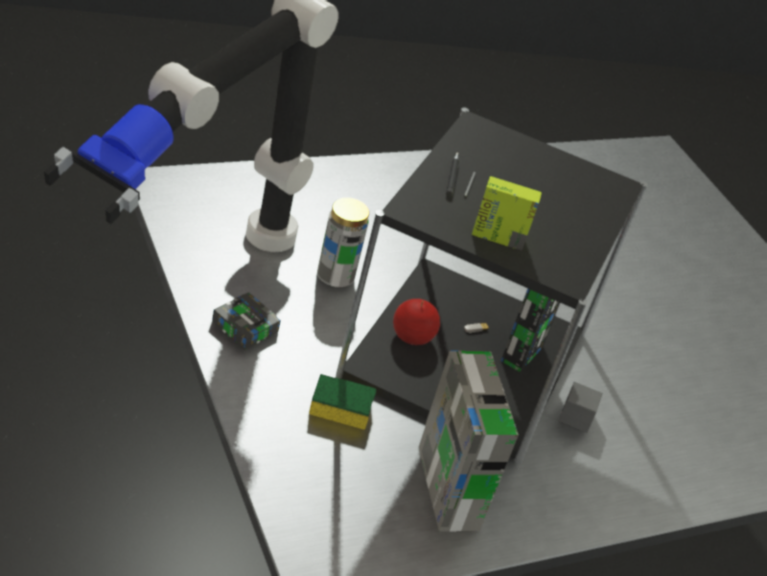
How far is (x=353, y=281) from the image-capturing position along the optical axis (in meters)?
2.119

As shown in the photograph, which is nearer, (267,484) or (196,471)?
(267,484)

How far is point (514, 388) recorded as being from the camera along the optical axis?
198.4 centimetres

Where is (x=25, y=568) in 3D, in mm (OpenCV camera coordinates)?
(-710, 556, 2439)

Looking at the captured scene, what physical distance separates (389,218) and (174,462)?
3.909 ft

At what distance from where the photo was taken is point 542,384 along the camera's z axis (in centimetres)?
200.4

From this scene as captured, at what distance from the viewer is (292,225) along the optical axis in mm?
2159

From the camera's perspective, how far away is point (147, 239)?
2136mm

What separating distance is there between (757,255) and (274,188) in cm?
100.2

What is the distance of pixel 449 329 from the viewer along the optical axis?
206.0 centimetres

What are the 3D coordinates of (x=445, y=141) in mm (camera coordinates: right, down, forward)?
(96, -227, 1913)

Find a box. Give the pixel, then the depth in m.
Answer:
[245,321], 1.961 m

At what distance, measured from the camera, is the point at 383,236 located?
7.367 ft

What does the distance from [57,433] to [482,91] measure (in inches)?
82.22

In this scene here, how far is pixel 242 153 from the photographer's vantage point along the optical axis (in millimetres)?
3656

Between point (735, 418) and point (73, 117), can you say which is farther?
point (73, 117)

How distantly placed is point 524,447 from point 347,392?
0.281 meters

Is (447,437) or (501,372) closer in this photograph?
(447,437)
